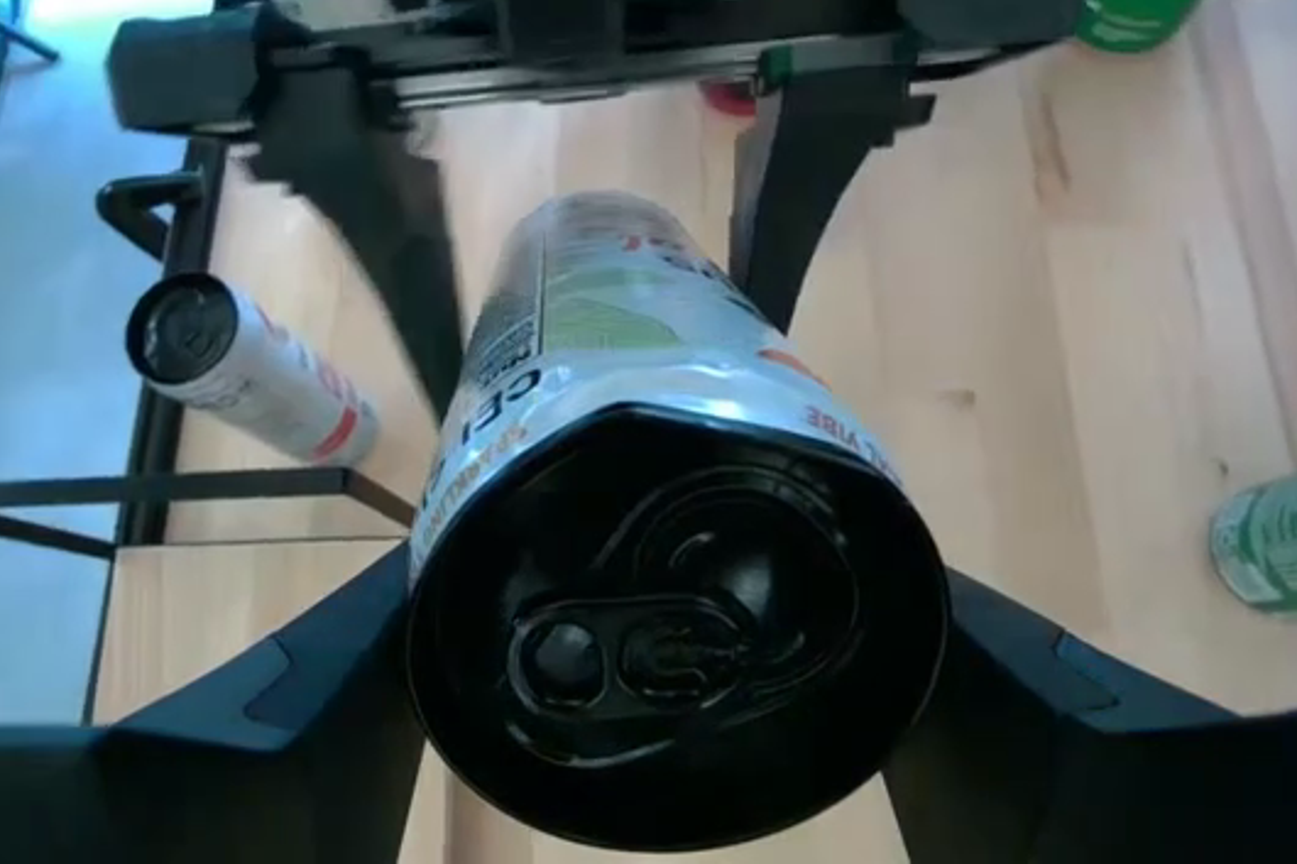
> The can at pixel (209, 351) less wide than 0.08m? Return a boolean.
True
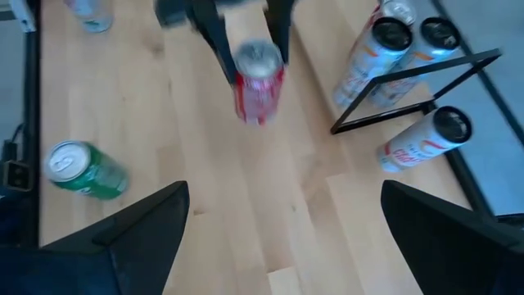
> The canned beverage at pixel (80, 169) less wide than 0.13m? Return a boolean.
True
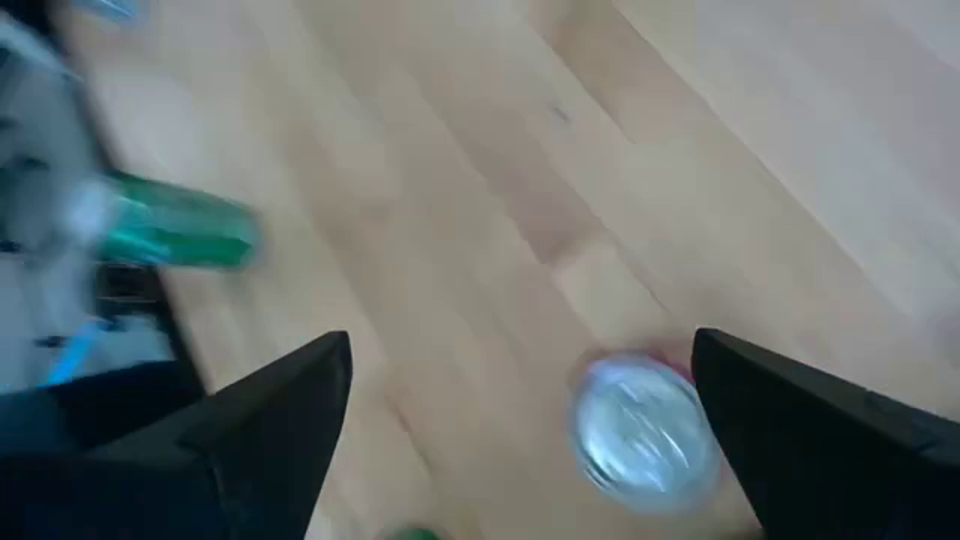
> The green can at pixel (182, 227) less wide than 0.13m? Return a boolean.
True
